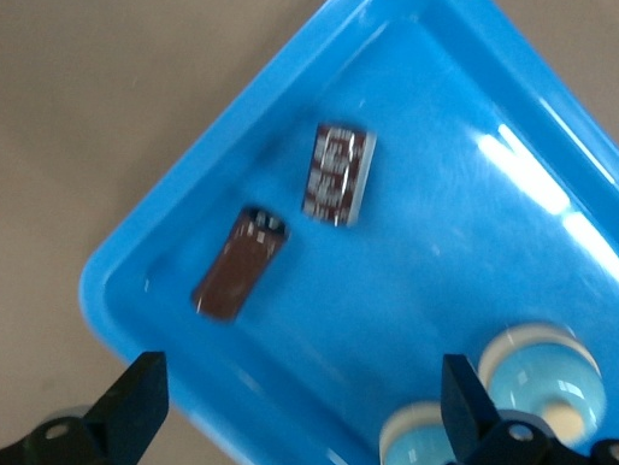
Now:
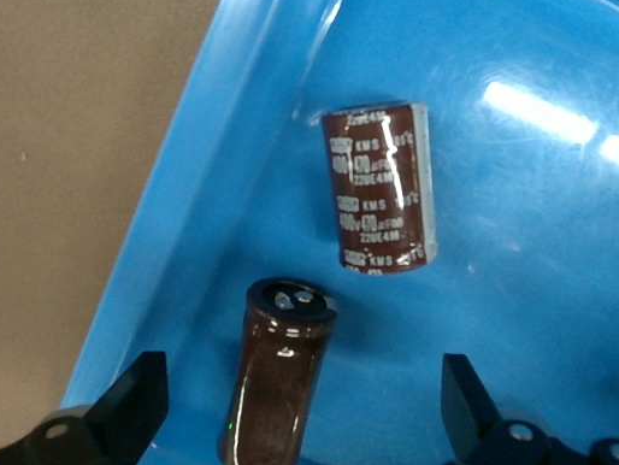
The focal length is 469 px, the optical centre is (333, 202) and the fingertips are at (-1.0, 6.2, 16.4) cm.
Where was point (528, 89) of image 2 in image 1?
[441, 150]
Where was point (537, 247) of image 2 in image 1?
[419, 241]
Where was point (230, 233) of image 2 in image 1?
[238, 176]
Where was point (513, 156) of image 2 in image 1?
[421, 185]
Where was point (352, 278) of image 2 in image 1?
[304, 224]
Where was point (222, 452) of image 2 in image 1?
[194, 294]
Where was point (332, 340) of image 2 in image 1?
[280, 252]
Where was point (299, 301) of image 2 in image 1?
[269, 225]
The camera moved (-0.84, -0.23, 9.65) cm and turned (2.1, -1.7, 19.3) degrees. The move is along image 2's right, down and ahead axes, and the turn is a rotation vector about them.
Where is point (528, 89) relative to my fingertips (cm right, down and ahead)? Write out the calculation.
Match in image 1: (441, 150)
Lens distortion: small
Corrected for the turn = (441, 150) rotated by (-2.1, 1.7, -19.3) degrees = (434, 132)
Shift in x = 434 - 528 = -94 px
Pixels from centre = 434 - 333 = 101 px
Depth = (focal length * move right - pixels from centre * move ahead) / shift = (469 * (-0.84) - 101 * 9.65) / (-94) = (-393.96 - 974.65) / (-94) = -1368.61 / (-94) = 14.6 cm
Right of the camera = (x - centre x) * depth / focal length = (528 - 333) * 14.6 / 469 = 6.1 cm
Down from the camera = (y - centre y) * depth / focal length = (89 - 202) * 14.6 / 469 = -3.5 cm
From the fingertips = (right, down, depth) - fingertips = (6.1, -3.5, 14.6) - (-1.0, 6.2, 16.4) = (7.1, -9.7, -1.8) cm
Between the fingers? no
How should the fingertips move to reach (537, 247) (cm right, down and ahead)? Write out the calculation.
Match in image 1: (419, 241)
Lens distortion: small
Corrected for the turn = (419, 241) rotated by (-2.1, 1.7, -19.3) degrees = (444, 225)
Shift in x = 444 - 537 = -93 px
Pixels from centre = 444 - 333 = 111 px
Depth = (focal length * move right - pixels from centre * move ahead) / shift = (469 * (-0.84) - 111 * 9.65) / (-93) = (-393.96 - 1071.15) / (-93) = -1465.11 / (-93) = 15.8 cm
Right of the camera = (x - centre x) * depth / focal length = (537 - 333) * 15.8 / 469 = 6.9 cm
Down from the camera = (y - centre y) * depth / focal length = (247 - 202) * 15.8 / 469 = 1.5 cm
From the fingertips = (right, down, depth) - fingertips = (6.9, 1.5, 15.8) - (-1.0, 6.2, 16.4) = (7.9, -4.7, -0.6) cm
Between the fingers? no
